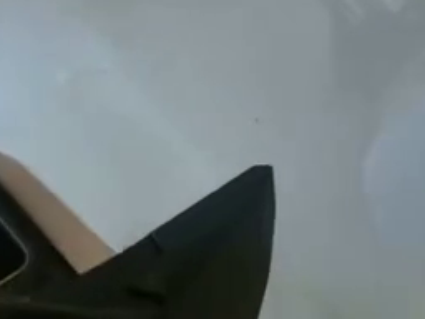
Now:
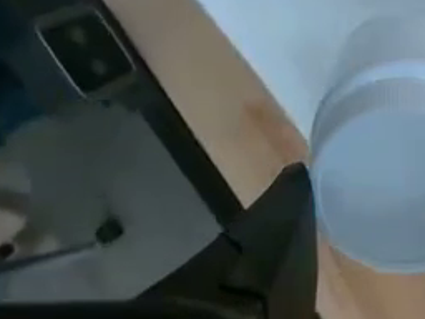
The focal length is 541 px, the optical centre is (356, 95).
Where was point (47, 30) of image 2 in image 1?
out of view
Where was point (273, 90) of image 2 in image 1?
hidden
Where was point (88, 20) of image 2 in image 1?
out of view
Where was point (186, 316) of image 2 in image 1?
on the gripper
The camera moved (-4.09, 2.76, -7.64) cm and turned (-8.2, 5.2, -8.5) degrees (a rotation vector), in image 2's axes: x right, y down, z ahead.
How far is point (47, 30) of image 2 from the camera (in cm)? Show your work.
Match in image 1: out of view, so can't triangulate
Depth by eye ≈ 25.2 cm
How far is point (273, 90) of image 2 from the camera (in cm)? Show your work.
Match in image 1: hidden, so can't triangulate
Depth by eye ≈ 29.3 cm
